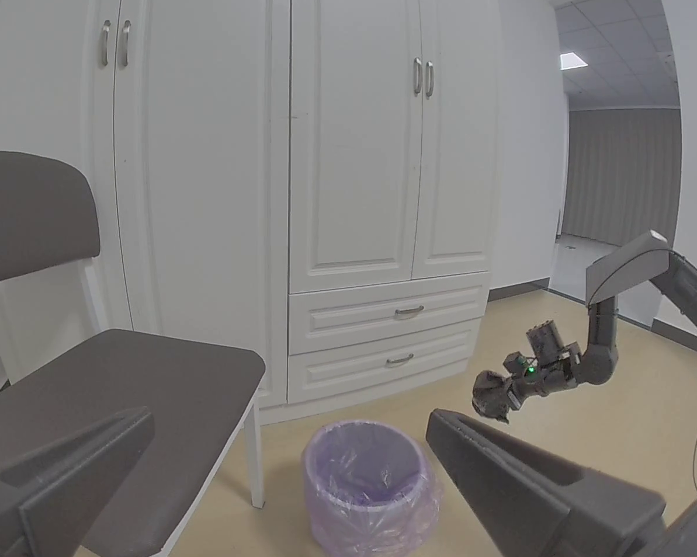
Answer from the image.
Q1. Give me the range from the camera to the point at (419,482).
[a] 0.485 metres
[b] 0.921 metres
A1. a

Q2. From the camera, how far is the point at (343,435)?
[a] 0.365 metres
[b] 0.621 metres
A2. b

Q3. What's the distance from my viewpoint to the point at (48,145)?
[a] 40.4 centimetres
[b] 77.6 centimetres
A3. a

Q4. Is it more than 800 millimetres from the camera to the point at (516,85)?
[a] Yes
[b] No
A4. a

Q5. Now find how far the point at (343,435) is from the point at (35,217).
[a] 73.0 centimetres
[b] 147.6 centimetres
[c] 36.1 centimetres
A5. a

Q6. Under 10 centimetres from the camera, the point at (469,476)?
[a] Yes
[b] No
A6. a

